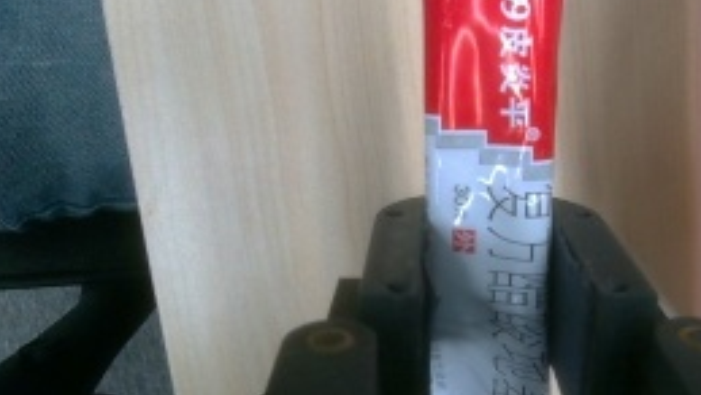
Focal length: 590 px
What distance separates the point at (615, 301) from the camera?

2.6in

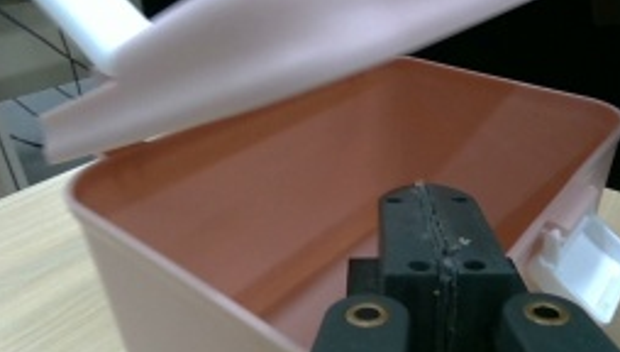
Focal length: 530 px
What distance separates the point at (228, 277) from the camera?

11.3in

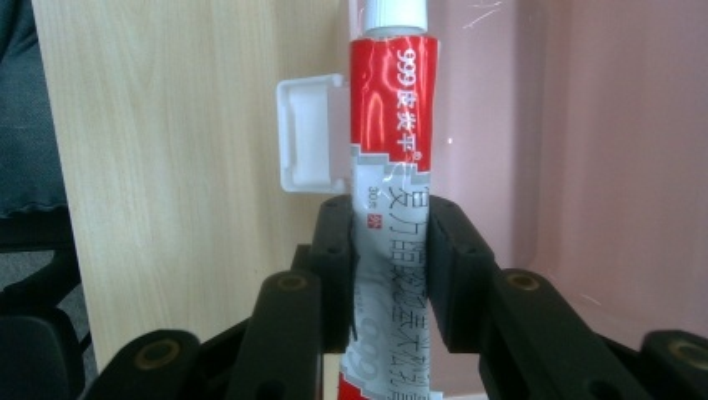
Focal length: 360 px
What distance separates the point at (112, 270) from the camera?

10.0in

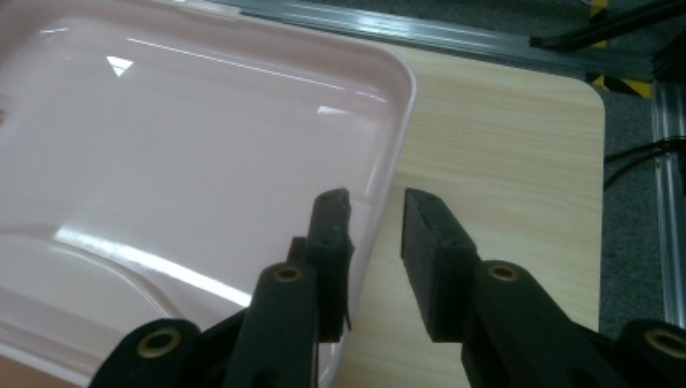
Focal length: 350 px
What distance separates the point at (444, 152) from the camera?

10.0in

